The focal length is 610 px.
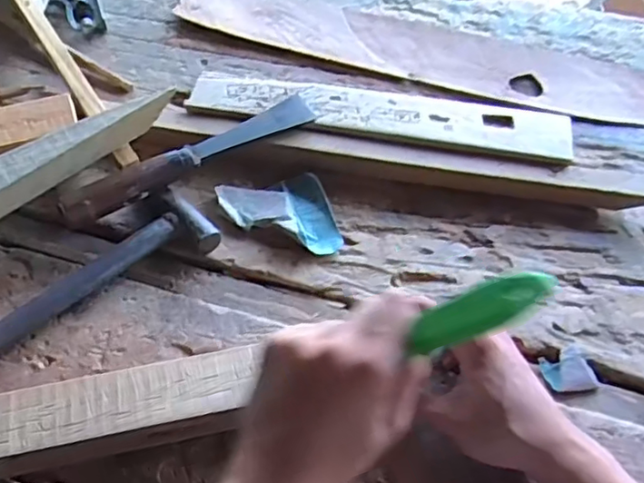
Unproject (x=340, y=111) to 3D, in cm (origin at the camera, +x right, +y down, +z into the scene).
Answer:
(1.4, -11.8, 57.8)

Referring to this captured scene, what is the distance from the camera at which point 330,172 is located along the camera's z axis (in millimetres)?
562

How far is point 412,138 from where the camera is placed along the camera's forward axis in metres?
0.571

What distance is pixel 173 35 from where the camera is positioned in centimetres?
66.2

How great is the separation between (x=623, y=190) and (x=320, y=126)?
0.860 ft

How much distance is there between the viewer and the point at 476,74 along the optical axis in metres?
0.650

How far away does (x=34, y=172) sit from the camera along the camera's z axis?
0.475 meters

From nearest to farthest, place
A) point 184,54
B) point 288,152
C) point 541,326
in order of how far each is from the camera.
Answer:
point 541,326
point 288,152
point 184,54

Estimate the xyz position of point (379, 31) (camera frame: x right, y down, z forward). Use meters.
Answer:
(0.057, -0.223, 0.685)

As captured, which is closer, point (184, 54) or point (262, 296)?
point (262, 296)

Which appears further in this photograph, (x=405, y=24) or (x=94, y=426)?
(x=405, y=24)

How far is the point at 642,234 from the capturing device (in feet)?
1.863

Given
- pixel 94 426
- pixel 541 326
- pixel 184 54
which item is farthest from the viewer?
pixel 184 54

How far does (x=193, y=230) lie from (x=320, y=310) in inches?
4.84

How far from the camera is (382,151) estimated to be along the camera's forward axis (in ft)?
1.869

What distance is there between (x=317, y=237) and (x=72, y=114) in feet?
0.781

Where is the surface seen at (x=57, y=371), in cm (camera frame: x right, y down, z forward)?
(-20.1, 9.9, 44.0)

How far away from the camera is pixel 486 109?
59.0 centimetres

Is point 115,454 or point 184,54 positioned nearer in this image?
point 115,454

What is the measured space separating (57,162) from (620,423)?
47.5 centimetres

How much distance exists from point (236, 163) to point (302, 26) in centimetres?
20.0

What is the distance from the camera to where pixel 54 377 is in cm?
43.7

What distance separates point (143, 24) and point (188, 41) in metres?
0.057
